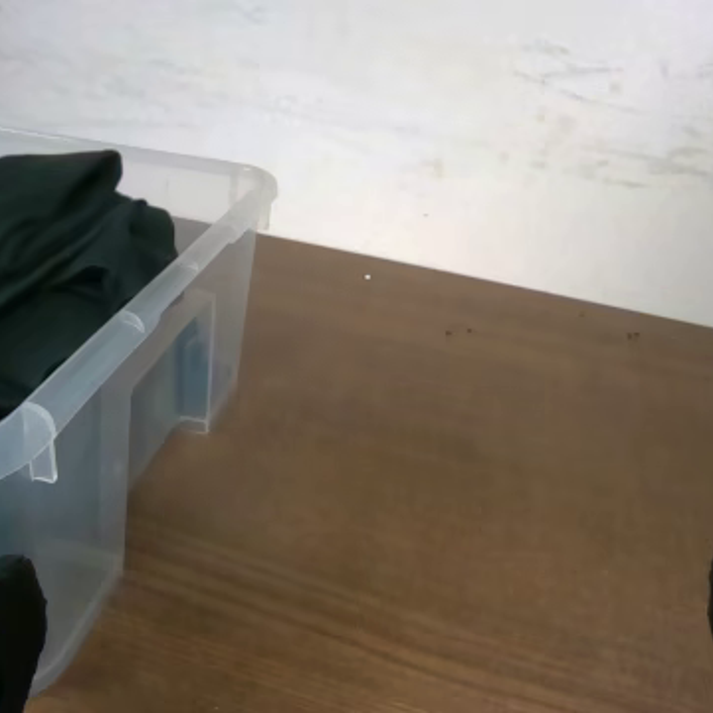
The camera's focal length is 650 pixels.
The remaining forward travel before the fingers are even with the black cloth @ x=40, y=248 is 0.160 meters.
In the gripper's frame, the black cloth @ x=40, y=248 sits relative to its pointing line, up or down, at 0.008 meters up.
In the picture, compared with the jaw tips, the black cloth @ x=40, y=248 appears higher.
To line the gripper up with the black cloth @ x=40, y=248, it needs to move 0.116 meters to the left.
